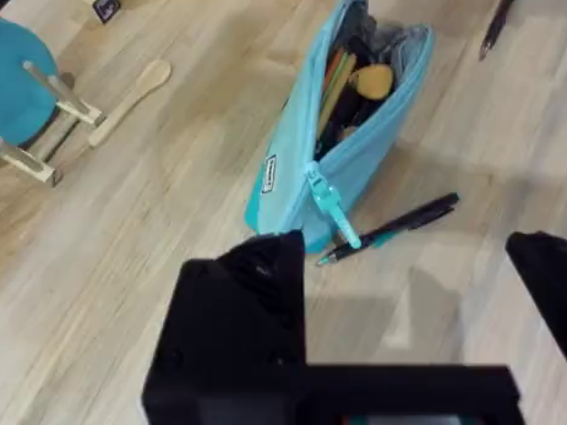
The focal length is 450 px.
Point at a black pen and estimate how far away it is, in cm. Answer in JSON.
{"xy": [439, 208], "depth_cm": 40.8}
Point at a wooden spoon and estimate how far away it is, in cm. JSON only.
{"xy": [153, 77], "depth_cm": 44.6}
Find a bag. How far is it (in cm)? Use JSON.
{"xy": [307, 190], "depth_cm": 32.7}
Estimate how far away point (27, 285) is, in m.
0.390
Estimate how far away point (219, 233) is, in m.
0.406
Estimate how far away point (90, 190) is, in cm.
41.6
